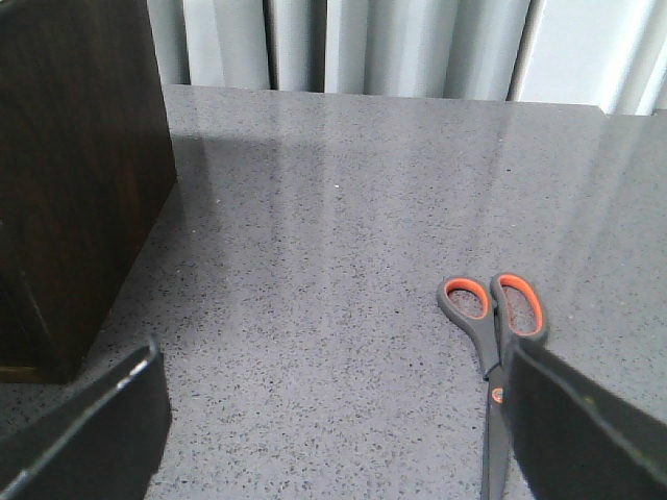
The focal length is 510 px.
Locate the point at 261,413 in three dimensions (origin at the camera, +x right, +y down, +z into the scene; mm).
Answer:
(-47, 106, 312)

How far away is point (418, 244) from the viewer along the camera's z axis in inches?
17.72

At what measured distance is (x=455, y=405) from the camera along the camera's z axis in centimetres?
32.0

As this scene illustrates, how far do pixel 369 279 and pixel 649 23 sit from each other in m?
0.511

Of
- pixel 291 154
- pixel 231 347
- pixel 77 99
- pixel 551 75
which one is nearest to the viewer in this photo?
pixel 77 99

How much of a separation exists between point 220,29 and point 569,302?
0.534m

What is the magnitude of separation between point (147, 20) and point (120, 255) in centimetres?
19.6

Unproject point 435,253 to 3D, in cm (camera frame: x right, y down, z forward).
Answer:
(8.4, 1.3, 44.0)

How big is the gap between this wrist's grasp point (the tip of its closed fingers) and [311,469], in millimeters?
194

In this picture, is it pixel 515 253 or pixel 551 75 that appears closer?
pixel 515 253

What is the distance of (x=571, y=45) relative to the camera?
663mm

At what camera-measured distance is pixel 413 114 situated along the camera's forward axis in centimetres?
66.9

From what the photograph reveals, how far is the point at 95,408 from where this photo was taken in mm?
84

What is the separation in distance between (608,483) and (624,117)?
71.4 centimetres

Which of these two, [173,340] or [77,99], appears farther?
[173,340]

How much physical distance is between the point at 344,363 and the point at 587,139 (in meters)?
0.456

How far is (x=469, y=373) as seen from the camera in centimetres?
34.1

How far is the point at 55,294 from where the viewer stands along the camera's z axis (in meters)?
0.297

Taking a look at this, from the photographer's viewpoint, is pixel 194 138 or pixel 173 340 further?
pixel 194 138

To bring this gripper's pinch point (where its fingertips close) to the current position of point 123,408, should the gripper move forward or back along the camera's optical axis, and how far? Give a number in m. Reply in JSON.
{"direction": "back", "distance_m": 0.027}

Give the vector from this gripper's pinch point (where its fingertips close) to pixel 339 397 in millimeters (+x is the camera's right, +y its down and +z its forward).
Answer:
(0, 68, 205)

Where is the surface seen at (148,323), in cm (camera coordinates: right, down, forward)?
(-13.5, 6.0, 36.5)

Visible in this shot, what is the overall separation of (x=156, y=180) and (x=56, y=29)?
0.617 feet

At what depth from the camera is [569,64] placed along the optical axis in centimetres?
67.8

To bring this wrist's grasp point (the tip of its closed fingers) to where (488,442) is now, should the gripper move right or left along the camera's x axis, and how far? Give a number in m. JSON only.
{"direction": "right", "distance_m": 0.087}

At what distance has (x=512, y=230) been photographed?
47.0 cm

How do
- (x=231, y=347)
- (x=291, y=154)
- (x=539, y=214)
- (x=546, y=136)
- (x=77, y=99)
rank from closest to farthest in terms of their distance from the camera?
(x=77, y=99), (x=231, y=347), (x=539, y=214), (x=291, y=154), (x=546, y=136)
